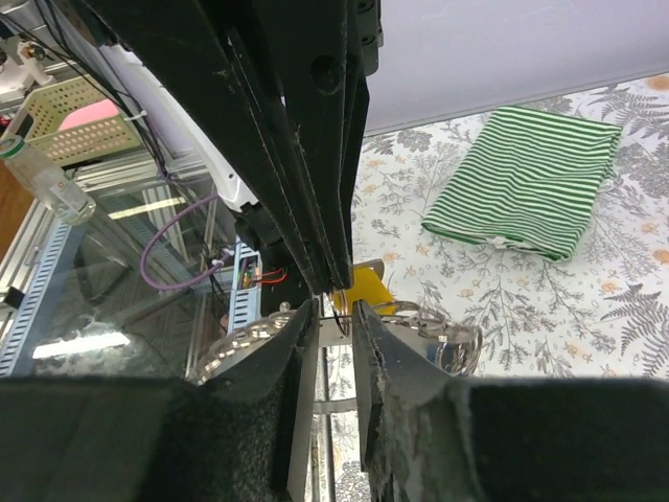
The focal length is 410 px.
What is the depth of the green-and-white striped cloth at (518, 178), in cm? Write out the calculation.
Physical size ≈ 18.8 cm
Edge pixels: (458, 166), (595, 195)
Size in the image = sqrt((595 - 458)^2 + (195 - 166)^2) = 140 px
Distance = focal length * physical size / size in the image = 410 * 18.8 / 140 = 55.1 cm
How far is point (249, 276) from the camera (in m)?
0.599
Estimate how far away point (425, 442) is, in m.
0.041
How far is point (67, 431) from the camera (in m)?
0.032
